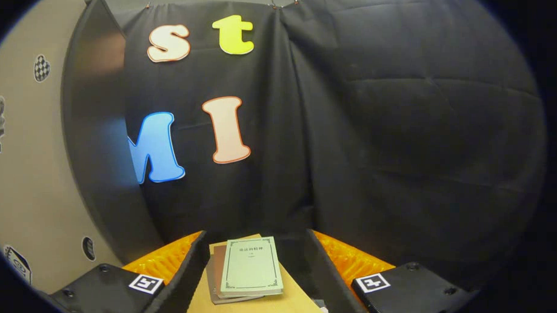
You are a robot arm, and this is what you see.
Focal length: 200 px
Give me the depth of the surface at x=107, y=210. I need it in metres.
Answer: 0.249 metres from the camera.
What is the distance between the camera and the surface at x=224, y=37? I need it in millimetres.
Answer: 748 millimetres, roughly.
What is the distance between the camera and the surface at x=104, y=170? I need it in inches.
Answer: I'd say 11.0 inches.
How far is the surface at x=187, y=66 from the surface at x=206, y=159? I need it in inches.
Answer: They're about 18.6 inches apart.
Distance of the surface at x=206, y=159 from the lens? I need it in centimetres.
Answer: 75.3 centimetres from the camera.
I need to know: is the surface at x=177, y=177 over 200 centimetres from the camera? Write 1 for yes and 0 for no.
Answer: 0
